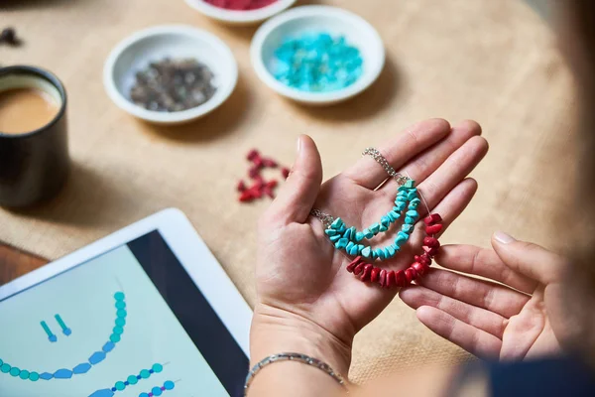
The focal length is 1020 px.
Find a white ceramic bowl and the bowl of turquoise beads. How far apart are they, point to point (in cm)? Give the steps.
White ceramic bowl: at (161, 50), depth ~ 77.4 cm
Bowl of turquoise beads: at (317, 55), depth ~ 77.1 cm
Gap in the image plane ~ 11.9 cm
Depth gap = 77.4 - 77.1 = 0.3 cm
Total distance = sqrt(gap in the image plane**2 + depth gap**2) = sqrt(11.9**2 + 0.3**2) = 11.9 cm
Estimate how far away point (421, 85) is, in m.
0.769
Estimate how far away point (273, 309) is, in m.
0.612
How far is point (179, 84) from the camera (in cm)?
74.5
